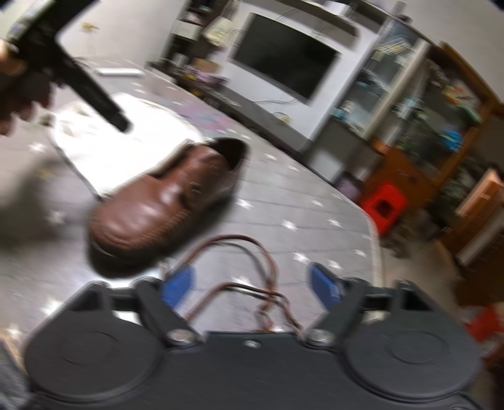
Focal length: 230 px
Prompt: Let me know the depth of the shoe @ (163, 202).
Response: 22.3 centimetres.

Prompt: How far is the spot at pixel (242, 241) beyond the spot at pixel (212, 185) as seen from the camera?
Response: 5.8 centimetres.

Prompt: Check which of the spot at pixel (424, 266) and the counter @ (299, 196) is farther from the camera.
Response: The spot at pixel (424, 266).

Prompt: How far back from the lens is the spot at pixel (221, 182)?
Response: 27.3 centimetres.

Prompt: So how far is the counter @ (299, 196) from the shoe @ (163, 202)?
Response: 32.7 centimetres.

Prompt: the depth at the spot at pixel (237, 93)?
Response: 239.4 centimetres.

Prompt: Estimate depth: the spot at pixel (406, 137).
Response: 192.2 centimetres.

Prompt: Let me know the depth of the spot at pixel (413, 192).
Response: 192.4 centimetres.

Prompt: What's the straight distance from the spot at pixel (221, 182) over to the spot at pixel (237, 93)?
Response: 247.2 centimetres.

